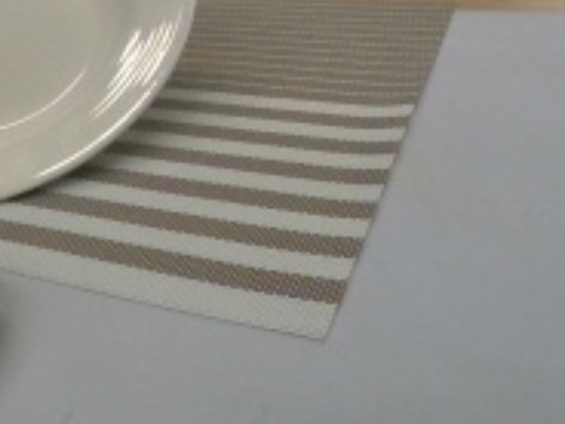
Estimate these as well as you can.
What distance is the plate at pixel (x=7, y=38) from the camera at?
30.3 centimeters
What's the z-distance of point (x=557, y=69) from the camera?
33.8 centimeters
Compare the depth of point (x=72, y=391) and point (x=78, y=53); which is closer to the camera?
point (x=72, y=391)
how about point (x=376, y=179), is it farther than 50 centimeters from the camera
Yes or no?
no
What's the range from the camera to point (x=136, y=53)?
29.0 centimeters
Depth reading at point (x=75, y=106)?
28.8 centimeters
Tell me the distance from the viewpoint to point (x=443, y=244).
22.7 centimeters
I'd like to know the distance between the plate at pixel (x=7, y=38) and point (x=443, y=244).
21.7 centimeters
